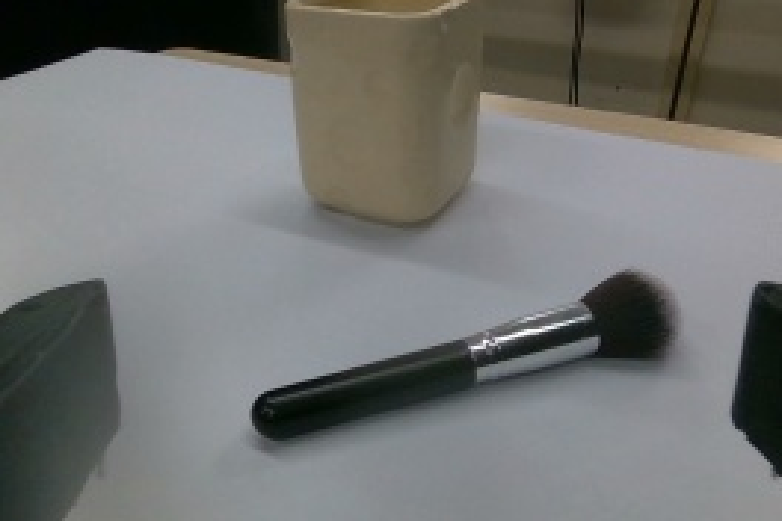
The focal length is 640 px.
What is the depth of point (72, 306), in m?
0.08
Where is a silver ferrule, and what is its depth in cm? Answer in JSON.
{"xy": [549, 338], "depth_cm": 23.7}
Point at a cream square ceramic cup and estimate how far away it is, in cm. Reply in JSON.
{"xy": [383, 31], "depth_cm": 28.1}
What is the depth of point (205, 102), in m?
0.52
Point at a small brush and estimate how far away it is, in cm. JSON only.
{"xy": [617, 327], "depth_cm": 23.9}
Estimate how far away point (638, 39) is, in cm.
136.9
